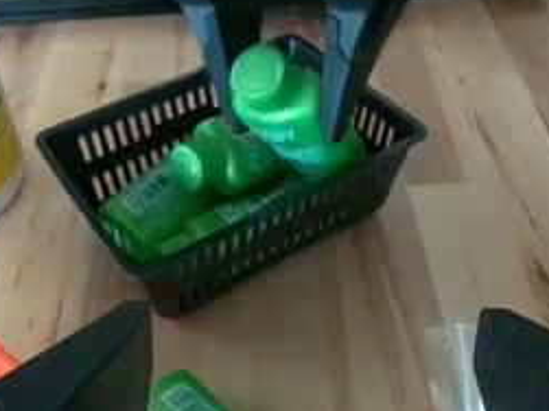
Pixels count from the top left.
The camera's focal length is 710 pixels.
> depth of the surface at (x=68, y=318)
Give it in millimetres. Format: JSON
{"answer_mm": 326}
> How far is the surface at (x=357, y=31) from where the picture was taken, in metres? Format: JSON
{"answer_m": 0.256}
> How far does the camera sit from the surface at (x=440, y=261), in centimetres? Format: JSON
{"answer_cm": 34.3}
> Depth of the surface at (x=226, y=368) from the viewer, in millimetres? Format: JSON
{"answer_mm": 303}
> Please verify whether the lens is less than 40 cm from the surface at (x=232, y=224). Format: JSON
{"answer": true}
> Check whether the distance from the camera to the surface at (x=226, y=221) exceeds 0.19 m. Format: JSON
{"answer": true}
